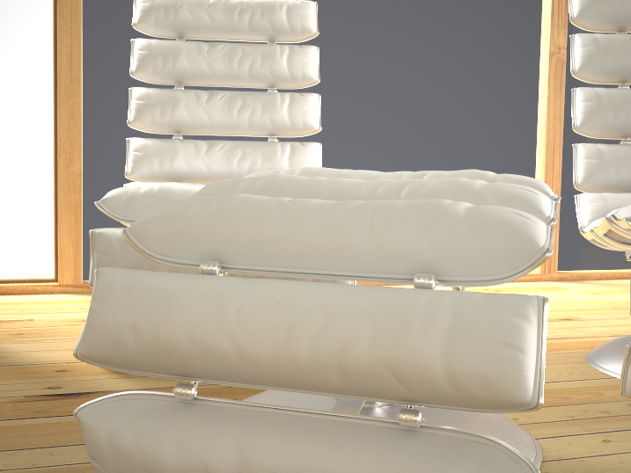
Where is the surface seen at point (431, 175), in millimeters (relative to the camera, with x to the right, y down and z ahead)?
(190, -100, 1276)

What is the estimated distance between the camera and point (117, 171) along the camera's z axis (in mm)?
2704

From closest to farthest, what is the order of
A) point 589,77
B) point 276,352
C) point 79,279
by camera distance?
point 276,352 < point 589,77 < point 79,279

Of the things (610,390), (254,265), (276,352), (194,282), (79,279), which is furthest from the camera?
(79,279)

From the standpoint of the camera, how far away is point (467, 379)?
809 mm

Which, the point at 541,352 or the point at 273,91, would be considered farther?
the point at 273,91

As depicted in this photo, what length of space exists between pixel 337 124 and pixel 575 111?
1065mm

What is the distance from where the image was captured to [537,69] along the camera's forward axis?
314cm

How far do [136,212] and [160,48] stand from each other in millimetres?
781

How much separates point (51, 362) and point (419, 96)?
1811mm

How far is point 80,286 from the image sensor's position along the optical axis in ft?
8.80

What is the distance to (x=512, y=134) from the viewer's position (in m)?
3.14

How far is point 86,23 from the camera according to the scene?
2.64 meters

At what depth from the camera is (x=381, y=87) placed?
9.71 ft

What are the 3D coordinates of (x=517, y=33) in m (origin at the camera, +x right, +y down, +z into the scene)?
(0.81, -0.81, 3.11)

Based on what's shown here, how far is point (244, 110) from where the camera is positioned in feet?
7.48

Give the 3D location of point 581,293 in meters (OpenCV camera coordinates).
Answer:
(0.99, 0.21, 2.90)

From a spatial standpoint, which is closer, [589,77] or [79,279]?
[589,77]

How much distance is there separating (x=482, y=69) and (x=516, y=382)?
2.46 meters

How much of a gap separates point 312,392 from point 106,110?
78.6 inches

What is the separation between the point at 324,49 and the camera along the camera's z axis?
288cm

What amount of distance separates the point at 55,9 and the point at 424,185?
195 cm

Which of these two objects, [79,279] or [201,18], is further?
[79,279]
